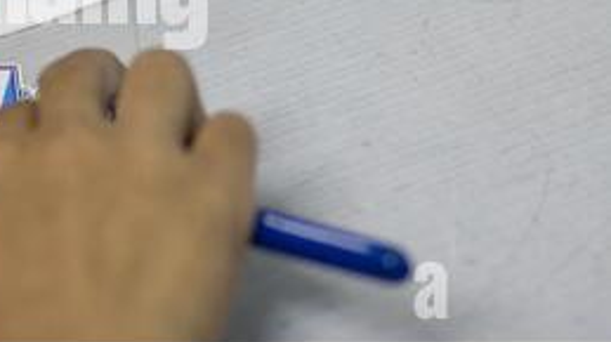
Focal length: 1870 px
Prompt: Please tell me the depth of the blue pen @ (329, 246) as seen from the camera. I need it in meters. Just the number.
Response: 0.479

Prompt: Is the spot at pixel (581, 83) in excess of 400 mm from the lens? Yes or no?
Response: yes

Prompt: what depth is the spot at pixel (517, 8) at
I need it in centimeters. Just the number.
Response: 57.4

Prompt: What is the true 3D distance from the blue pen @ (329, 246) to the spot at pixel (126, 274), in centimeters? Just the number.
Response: 5.8

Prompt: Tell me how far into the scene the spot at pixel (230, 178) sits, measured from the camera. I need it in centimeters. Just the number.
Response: 46.9

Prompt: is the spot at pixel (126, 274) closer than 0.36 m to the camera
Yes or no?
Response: no

